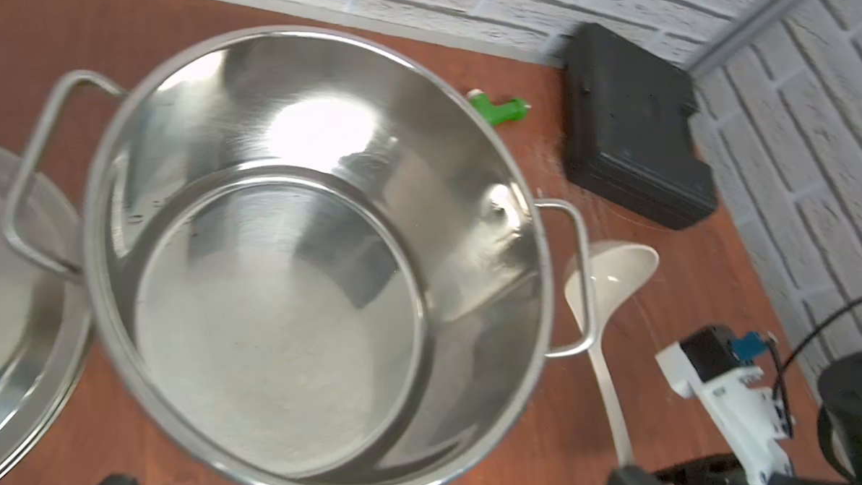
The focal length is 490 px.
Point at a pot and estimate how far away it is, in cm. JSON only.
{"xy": [313, 267], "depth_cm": 42.0}
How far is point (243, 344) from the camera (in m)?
0.373
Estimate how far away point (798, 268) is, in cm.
65.9
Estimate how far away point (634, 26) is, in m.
0.704
